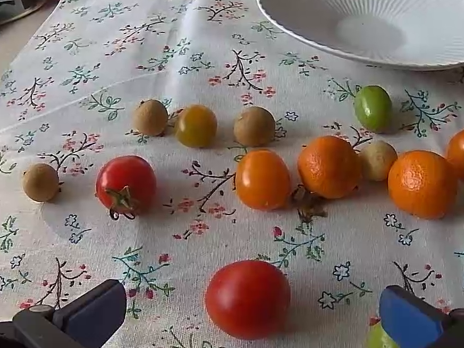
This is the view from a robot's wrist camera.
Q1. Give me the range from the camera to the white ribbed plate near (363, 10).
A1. 34.7 centimeters

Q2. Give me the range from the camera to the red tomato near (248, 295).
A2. 16.9 centimeters

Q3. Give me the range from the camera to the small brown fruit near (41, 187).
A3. 23.2 centimeters

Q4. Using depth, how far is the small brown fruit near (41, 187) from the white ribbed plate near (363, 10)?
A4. 32.3 centimeters

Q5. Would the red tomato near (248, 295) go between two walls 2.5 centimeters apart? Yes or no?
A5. no

